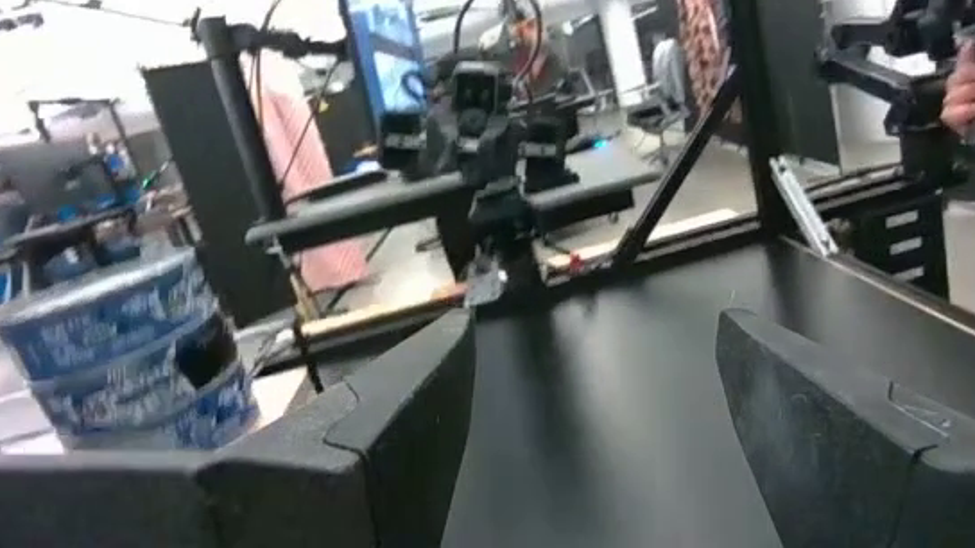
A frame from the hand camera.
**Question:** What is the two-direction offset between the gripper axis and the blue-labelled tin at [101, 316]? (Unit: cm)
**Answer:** Move the gripper 20.7cm left and 6.6cm down.

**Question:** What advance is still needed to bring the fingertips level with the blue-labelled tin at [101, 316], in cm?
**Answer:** That'd be 12.8cm.

